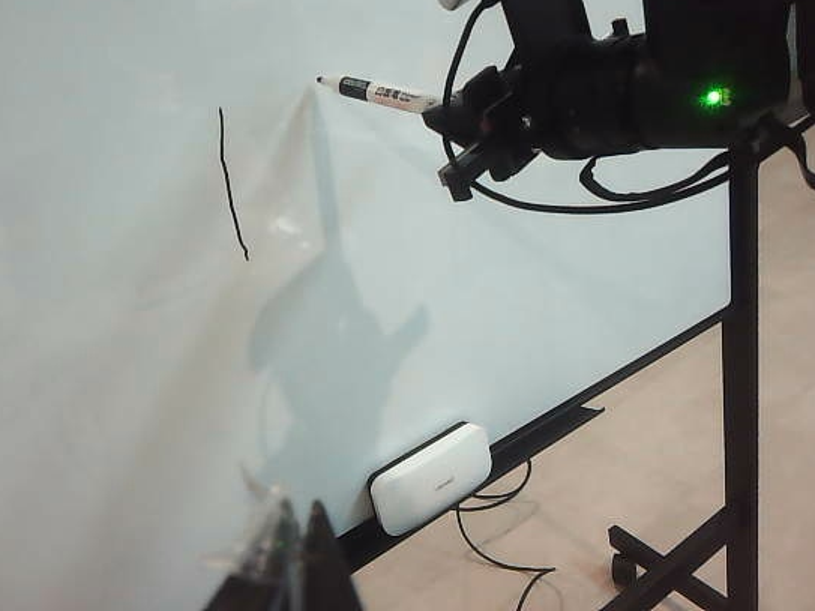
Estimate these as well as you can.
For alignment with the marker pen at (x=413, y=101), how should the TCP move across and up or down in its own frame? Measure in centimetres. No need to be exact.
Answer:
4 cm right / 5 cm down
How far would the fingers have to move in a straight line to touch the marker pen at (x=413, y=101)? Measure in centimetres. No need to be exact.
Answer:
approx. 38 cm
